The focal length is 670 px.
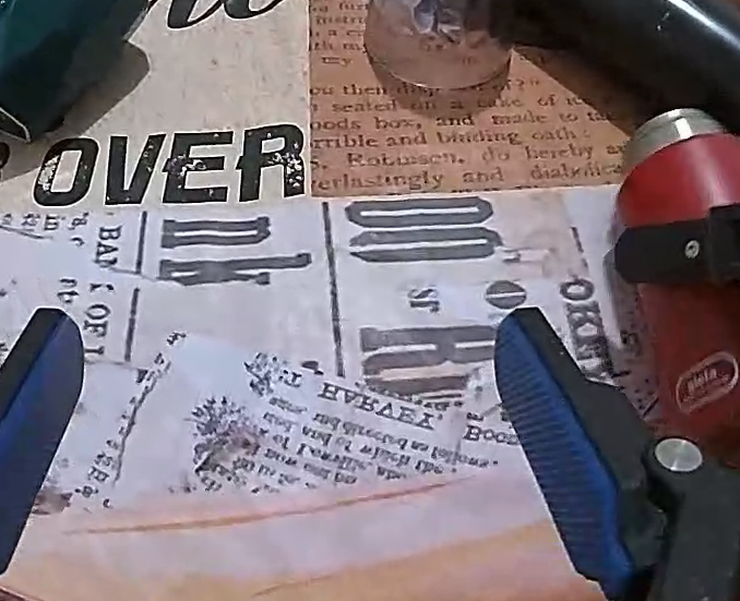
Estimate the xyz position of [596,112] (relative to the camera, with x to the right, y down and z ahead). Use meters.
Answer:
(0.110, -0.085, 0.300)

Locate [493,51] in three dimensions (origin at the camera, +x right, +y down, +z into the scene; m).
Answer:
(0.061, -0.115, 0.298)

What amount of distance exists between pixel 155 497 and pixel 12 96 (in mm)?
179

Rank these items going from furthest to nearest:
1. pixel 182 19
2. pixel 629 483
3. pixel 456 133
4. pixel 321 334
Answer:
pixel 182 19 → pixel 456 133 → pixel 321 334 → pixel 629 483

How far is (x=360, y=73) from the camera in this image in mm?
307

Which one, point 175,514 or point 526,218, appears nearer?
point 175,514

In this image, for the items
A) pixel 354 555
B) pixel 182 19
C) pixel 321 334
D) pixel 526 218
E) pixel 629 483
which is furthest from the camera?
pixel 182 19

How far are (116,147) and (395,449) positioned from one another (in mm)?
182

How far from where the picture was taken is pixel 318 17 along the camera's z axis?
329mm

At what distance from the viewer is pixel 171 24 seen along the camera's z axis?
1.085 ft

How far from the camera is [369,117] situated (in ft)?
0.96

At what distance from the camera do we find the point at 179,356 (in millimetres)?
231

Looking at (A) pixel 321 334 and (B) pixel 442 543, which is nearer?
(B) pixel 442 543

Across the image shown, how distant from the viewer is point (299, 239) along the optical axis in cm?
25.7

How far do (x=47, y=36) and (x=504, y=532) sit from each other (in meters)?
0.27

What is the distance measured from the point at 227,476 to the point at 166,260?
0.299ft

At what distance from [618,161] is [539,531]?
166 mm

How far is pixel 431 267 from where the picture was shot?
0.25 m

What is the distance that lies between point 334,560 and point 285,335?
0.268ft

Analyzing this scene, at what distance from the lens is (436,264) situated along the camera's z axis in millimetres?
254

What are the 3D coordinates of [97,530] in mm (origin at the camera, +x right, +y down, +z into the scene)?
(-84, 79, 196)

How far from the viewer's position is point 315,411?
22.3 centimetres

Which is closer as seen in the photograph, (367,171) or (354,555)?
(354,555)
